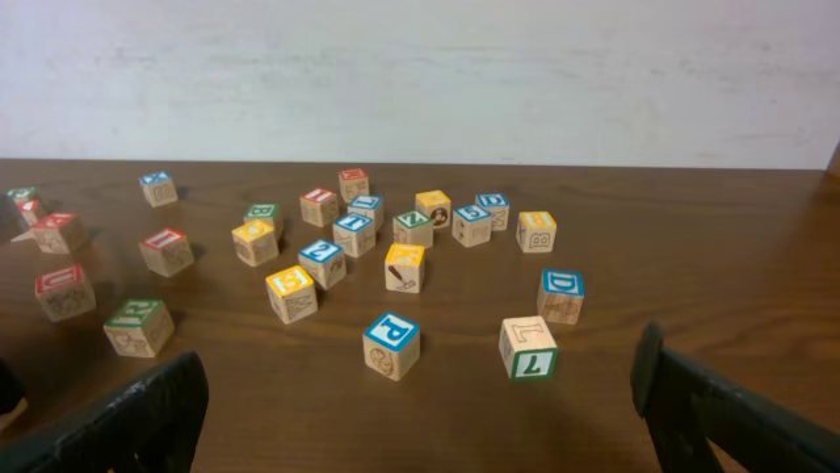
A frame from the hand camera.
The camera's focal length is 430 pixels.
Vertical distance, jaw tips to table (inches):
6.4
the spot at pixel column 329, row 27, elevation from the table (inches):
7.0
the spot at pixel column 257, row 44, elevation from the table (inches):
6.3
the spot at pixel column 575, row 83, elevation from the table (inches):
4.4
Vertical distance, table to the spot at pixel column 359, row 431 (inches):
0.0
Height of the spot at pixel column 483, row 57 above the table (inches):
5.7
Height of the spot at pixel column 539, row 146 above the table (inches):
1.1
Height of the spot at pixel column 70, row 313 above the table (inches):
0.0
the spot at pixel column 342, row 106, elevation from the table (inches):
3.1
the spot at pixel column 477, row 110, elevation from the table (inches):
3.0
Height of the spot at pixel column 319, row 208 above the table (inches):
0.9
